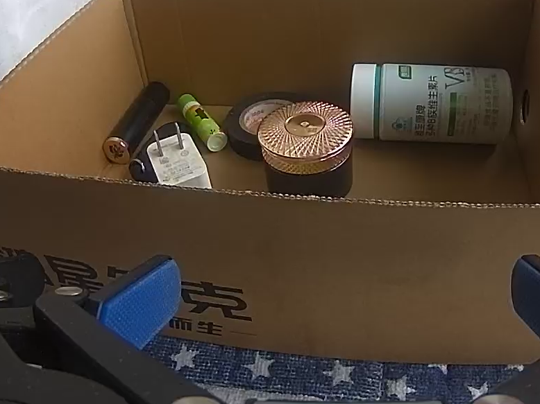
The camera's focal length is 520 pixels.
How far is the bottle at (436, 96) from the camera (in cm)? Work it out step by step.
Real size ~ 5.3 cm
Edge pixels: (435, 143), (438, 64)
Size in the image = sqrt((438 - 435)**2 + (143 - 64)**2) = 79 px
Depth = focal length * real size / size in the image = 520 * 5.3 / 79 = 34.9 cm
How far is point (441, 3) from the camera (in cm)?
33.4
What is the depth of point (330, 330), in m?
0.21
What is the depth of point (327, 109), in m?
0.32
